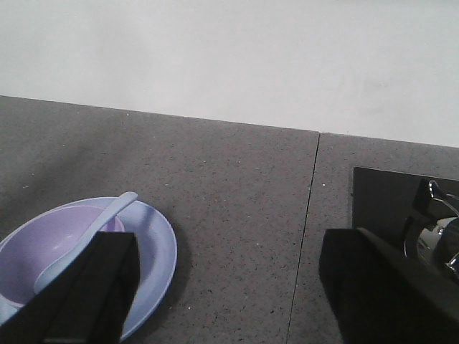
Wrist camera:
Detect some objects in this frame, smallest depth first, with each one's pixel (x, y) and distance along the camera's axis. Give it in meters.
- black stove: [379, 287], 0.085 m
- purple bowl: [40, 241], 0.429 m
- shiny metal kettle: [437, 244], 0.429 m
- light blue spoon: [57, 266], 0.432 m
- blue plate: [156, 239], 0.448 m

